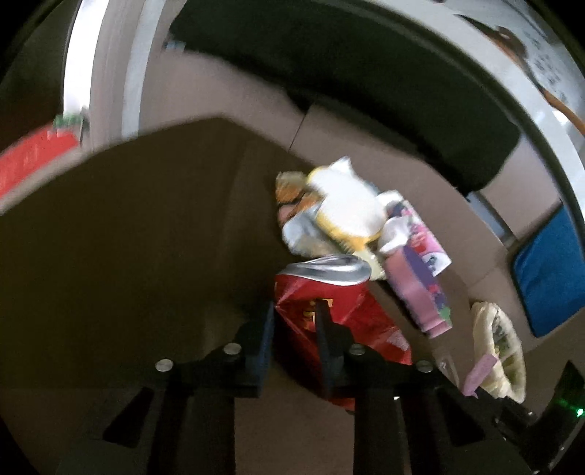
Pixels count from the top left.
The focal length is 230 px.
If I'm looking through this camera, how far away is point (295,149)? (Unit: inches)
14.2 inches
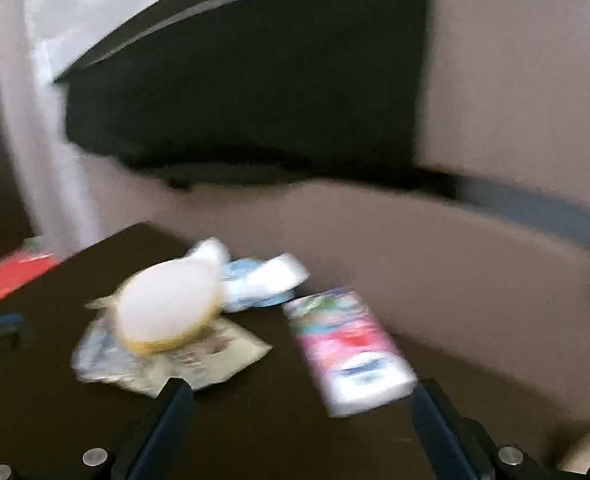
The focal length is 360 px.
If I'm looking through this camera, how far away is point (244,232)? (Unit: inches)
14.8 inches
